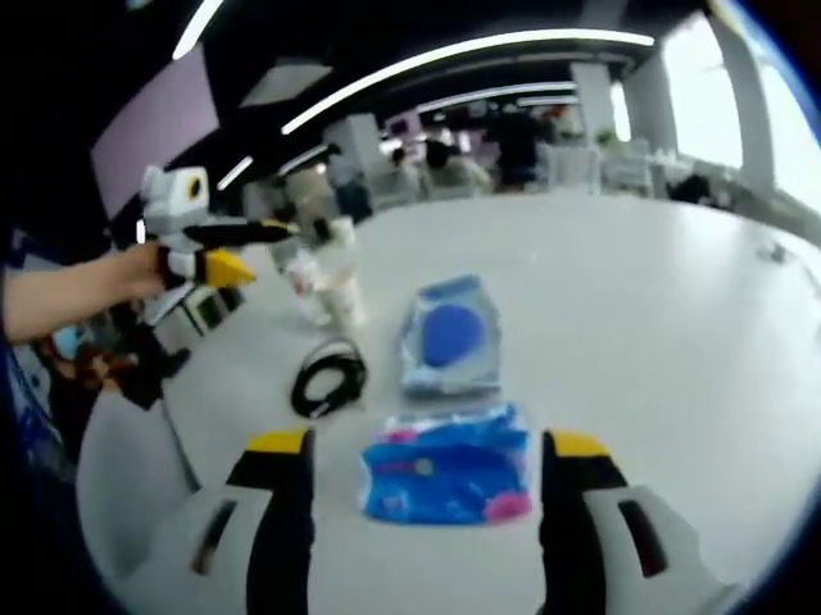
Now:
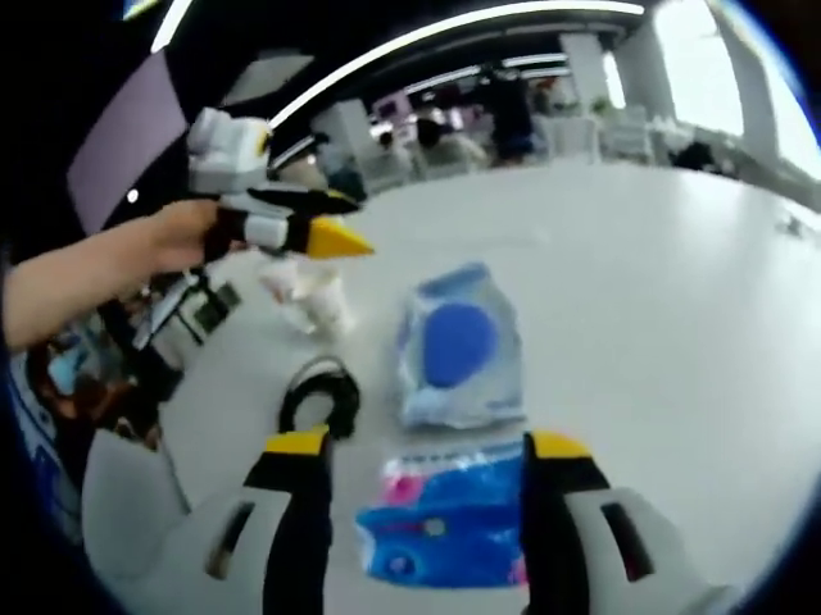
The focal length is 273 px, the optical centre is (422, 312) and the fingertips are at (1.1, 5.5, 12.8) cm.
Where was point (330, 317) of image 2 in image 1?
[345, 308]
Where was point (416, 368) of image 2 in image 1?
[415, 351]
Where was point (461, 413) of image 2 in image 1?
[450, 385]
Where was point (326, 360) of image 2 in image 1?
[339, 342]
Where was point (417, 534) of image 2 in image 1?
[409, 474]
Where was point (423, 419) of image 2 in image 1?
[420, 389]
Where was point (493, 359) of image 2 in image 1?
[478, 347]
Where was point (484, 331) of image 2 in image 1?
[472, 326]
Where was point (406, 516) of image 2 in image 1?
[400, 456]
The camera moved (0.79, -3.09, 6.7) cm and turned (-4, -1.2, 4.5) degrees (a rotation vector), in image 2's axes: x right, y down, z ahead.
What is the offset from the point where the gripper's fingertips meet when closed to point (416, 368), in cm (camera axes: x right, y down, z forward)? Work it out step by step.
Same point in image 1: (415, 351)
Lens distortion: small
Without the rotation = (415, 351) rotated by (4, 1.2, -4.5) degrees = (423, 332)
Shift in y = 332 − 368 = -36 px
Pixels from centre = 332 − 312 = 20 px
Depth = (focal length × move down − pixels from centre × move ahead) / shift = (273 × (-3.09) − 20 × 6.7) / (-36) = (-843.57 − 134) / (-36) = -977.57 / (-36) = 27.2 cm
Right of the camera ≈ -0.7 cm
Down from the camera ≈ 5.7 cm
Offset = (right, down, depth) − fingertips = (-0.7, 5.7, 27.2) − (1.1, 5.5, 12.8) = (-1.8, 0.2, 14.4) cm
Is that point where the fingertips would close? no
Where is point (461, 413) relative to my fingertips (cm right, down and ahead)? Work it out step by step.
Same point in image 1: (450, 385)
Lens distortion: too large to triangulate
Depth by eye ≈ 21.7 cm
Right of the camera ≈ 3.3 cm
Down from the camera ≈ 8.6 cm
Offset = (right, down, depth) − fingertips = (3.3, 8.6, 21.7) − (1.1, 5.5, 12.8) = (2.2, 3.1, 8.9) cm
Is that point where the fingertips would close? no
